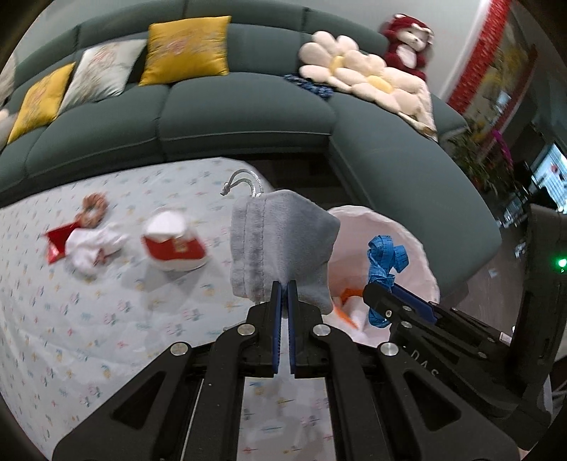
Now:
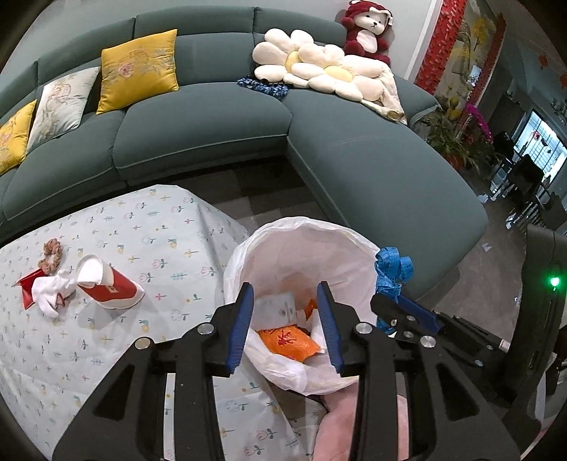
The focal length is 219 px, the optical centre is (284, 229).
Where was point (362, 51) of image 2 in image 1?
[401, 65]
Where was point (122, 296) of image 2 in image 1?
[188, 256]
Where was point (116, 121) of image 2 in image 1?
[161, 94]
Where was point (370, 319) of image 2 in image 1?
hidden
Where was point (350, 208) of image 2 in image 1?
[387, 210]
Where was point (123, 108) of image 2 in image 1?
[169, 84]
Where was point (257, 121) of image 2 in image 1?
[304, 117]
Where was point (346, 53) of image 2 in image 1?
[387, 65]
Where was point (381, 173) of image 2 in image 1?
[416, 182]
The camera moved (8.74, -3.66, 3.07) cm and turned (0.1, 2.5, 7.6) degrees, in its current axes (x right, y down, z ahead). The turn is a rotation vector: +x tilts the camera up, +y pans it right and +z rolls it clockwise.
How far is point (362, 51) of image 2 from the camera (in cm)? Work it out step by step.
Same point in image 1: (401, 65)
Lens distortion: too large to triangulate
Estimated depth ≈ 108.7 cm
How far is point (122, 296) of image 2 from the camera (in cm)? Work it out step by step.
Same point in image 1: (188, 256)
Lens distortion: too large to triangulate
Estimated depth ≈ 21.6 cm
